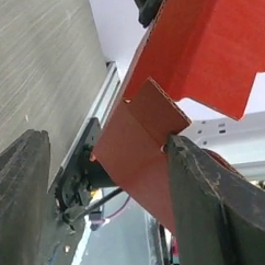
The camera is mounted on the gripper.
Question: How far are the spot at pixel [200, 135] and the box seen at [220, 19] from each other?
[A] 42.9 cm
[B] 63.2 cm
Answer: A

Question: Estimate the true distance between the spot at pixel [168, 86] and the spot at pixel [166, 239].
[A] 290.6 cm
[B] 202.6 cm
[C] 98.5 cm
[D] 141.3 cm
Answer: C

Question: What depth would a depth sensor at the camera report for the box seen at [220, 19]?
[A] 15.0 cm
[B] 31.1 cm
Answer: A

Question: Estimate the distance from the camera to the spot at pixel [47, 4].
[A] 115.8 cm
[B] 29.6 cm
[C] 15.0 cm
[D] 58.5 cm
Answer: D

